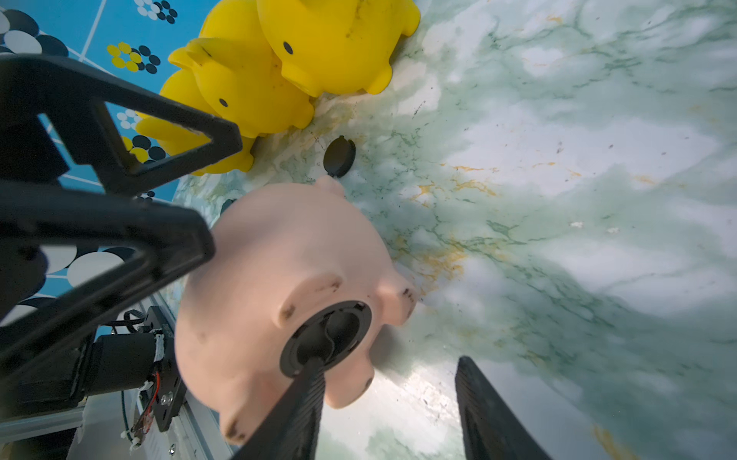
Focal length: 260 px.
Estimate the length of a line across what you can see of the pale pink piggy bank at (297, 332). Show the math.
Physical size ≈ 10.0 cm
Edge pixels: (220, 218), (346, 405)
Apparent size = √((346 - 220)² + (405 - 218)²) = 225 px
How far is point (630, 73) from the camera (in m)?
0.125
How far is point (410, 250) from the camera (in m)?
0.168
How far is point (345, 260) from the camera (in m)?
0.107
